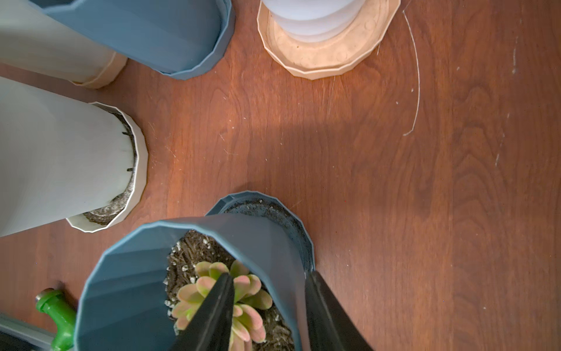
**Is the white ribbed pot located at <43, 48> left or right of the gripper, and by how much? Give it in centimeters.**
Should be 25.4 cm to the left.

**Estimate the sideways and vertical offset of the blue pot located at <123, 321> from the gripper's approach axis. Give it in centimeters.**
Go 10.9 cm to the left and 6.8 cm down.

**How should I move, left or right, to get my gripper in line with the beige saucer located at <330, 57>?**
Right, as far as I can tell.

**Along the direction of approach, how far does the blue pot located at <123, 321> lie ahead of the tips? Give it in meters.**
That'd be 0.020 m.

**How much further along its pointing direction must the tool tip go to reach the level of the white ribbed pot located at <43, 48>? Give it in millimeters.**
Roughly 188 mm ahead of the tips.

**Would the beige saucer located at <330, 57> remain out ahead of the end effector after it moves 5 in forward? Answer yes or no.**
yes

